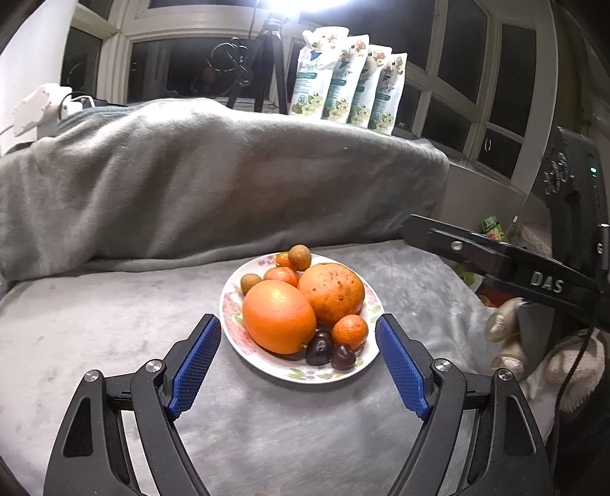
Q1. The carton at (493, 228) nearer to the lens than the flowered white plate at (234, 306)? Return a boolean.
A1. False

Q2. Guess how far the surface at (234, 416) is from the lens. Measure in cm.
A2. 16.0

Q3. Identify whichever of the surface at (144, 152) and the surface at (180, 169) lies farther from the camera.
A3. surface at (180, 169)

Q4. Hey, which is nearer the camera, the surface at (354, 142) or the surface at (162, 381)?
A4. surface at (162, 381)

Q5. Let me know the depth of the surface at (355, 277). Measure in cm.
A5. 25.3

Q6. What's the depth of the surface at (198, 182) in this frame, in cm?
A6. 25.5

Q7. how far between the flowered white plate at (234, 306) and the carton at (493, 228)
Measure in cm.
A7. 78.1

